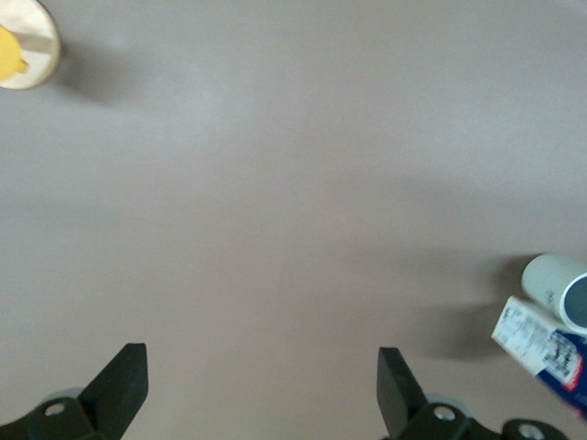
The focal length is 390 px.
* **the milk at (x=558, y=356) depth (from camera) (centimeters):** 49.1
* **the spot at (x=340, y=296) distance from viewpoint (centimeters):** 60.8
* **the spot at (x=530, y=133) distance from the milk at (x=558, y=356) (centimeters):** 30.2
* **3D dist the spot at (x=241, y=83) to the spot at (x=136, y=196) (centimeters):** 22.8
* **depth at the spot at (x=136, y=196) (centimeters):** 58.0
* **camera-to-spot at (x=328, y=283) distance (centimeters):** 60.4
